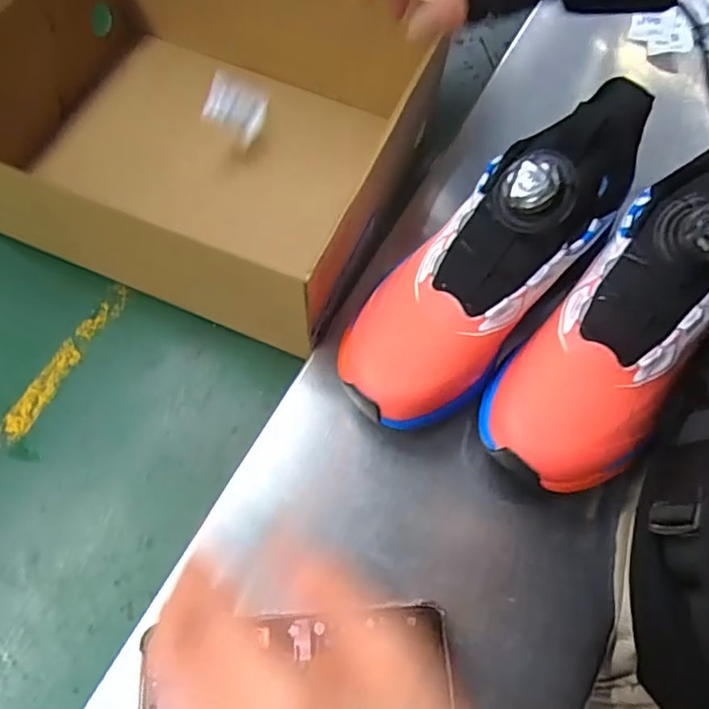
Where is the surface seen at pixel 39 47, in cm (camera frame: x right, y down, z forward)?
(-24.9, -24.2, 45.3)

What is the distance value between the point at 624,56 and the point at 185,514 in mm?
530

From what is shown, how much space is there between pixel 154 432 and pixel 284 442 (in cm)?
9.9

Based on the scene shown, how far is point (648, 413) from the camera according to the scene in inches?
12.62

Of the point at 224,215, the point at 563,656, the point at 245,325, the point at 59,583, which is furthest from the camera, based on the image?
the point at 224,215

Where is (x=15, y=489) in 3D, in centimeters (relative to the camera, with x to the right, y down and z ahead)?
(-22.3, 8.9, 37.8)

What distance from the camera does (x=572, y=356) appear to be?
1.039 feet

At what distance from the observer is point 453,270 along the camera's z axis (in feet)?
1.071

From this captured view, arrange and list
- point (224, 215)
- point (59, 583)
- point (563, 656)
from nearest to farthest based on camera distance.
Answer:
point (563, 656)
point (59, 583)
point (224, 215)

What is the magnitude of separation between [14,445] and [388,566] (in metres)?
0.263

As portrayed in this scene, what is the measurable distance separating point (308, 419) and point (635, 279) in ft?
0.683

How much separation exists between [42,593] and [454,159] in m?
0.447

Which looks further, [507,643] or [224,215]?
[224,215]

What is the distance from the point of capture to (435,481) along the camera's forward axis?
361 mm

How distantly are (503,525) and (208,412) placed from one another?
8.25 inches

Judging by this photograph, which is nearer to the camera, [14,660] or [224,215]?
[14,660]

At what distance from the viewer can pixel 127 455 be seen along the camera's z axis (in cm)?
38.9

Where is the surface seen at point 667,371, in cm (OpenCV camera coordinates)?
(17.3, 1.0, 31.8)

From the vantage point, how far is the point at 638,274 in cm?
31.4

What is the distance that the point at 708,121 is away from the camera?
525 millimetres

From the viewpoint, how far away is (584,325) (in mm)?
318

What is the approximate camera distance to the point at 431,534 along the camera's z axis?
0.345 meters

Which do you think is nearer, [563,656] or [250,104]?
[563,656]
